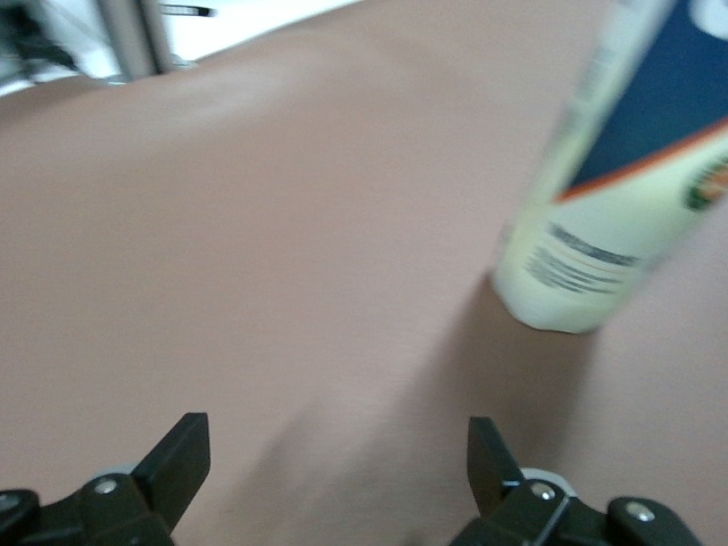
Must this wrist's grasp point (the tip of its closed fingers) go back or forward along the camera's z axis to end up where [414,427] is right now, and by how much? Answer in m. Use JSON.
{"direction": "forward", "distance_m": 0.043}

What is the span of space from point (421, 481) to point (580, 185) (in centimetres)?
14.5

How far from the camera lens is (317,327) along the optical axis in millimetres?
236

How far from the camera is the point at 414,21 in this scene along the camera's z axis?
0.50m

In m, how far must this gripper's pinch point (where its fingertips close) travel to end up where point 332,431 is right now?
0.04

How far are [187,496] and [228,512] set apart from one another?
5.3cm

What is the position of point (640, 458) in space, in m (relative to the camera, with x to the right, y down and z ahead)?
(0.130, 0.086, 0.208)

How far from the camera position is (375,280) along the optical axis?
0.855 feet

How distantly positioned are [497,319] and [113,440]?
0.20 metres

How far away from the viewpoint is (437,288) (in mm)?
261

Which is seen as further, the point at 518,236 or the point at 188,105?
the point at 188,105

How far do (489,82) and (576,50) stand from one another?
151 millimetres

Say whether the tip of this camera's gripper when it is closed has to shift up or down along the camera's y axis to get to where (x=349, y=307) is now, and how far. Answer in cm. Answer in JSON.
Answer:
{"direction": "up", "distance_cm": 4.6}

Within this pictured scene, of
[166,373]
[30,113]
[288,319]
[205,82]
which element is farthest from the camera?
[205,82]

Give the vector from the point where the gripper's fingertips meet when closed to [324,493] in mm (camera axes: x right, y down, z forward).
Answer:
(-8, 29, 22)

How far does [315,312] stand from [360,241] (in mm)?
60

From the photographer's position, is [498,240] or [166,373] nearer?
[166,373]

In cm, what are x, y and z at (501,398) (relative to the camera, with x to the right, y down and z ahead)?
(6.7, 6.1, 22.1)

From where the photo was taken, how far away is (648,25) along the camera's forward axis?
0.475ft

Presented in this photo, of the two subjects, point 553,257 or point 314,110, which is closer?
point 553,257

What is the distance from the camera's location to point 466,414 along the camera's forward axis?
214 millimetres

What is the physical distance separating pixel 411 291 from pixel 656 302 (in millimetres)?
156

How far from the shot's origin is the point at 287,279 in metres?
0.25

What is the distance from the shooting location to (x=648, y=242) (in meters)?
0.18

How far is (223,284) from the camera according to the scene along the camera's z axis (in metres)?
0.25

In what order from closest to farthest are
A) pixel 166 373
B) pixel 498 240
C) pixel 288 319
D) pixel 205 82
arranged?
pixel 166 373 < pixel 288 319 < pixel 498 240 < pixel 205 82

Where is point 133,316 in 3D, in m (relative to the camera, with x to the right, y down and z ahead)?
(-0.122, 0.020, 0.229)
